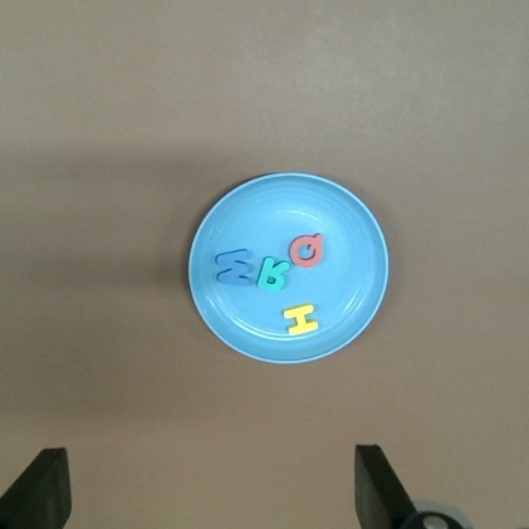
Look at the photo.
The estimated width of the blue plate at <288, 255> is 20 cm.
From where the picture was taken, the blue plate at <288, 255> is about 49 cm away.
